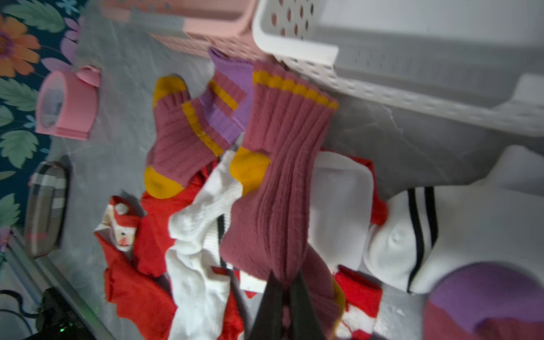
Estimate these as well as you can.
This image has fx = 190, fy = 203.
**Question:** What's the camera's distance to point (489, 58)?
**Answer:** 0.147 m

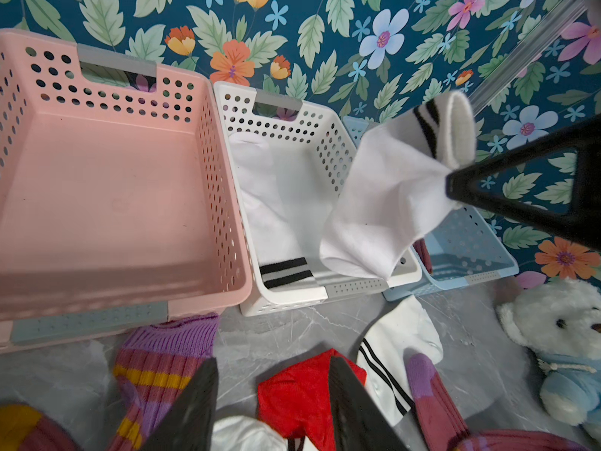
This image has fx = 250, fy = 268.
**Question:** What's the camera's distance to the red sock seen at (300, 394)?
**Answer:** 0.239 m

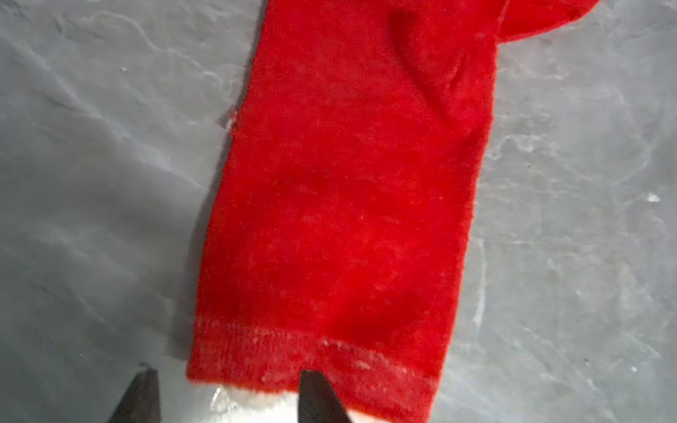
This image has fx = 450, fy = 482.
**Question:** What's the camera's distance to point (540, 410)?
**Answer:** 0.187 m

